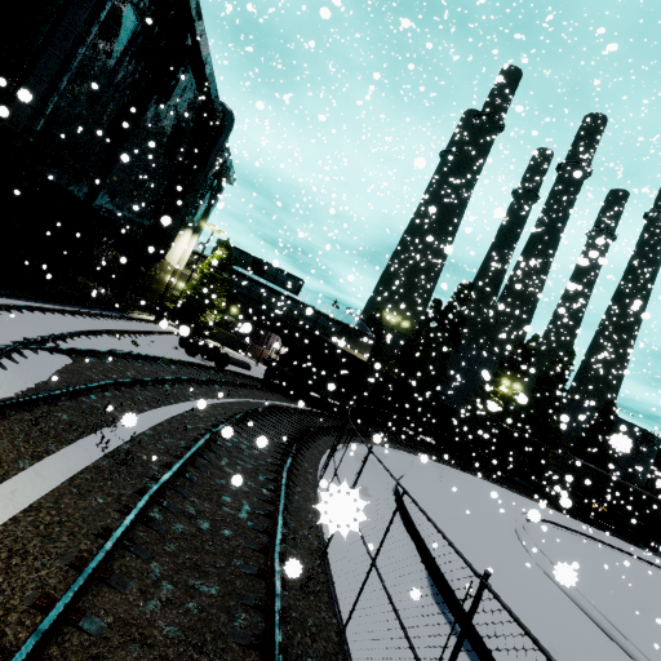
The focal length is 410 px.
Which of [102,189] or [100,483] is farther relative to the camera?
[102,189]

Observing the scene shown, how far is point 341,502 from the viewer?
116 cm

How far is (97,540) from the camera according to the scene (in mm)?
4886

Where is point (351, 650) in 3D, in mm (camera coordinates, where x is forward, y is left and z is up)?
(5291, -237, -3886)

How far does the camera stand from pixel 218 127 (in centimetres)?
2823

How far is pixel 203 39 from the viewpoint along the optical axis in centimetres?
2031

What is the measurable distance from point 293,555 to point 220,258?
34502 mm

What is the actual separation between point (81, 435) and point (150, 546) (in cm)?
332

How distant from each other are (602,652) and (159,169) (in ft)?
93.4

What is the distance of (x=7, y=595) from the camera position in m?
3.66

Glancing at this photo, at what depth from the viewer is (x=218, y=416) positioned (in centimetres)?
1332

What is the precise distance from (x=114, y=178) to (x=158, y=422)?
14.9 metres

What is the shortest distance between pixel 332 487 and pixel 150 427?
31.9 feet

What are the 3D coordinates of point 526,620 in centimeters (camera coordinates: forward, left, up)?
(926, -406, -605)

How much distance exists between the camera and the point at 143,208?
84.1 feet

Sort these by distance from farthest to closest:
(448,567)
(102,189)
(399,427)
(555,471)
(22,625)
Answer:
1. (555,471)
2. (399,427)
3. (102,189)
4. (448,567)
5. (22,625)

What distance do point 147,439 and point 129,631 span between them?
5302 millimetres

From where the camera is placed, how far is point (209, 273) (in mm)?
38413

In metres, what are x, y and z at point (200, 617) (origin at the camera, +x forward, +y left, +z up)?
(4.60, 1.43, -3.11)

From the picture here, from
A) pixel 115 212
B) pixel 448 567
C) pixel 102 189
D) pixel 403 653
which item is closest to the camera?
pixel 403 653

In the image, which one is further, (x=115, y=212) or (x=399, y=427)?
(x=399, y=427)

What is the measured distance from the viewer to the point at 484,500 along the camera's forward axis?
23547mm
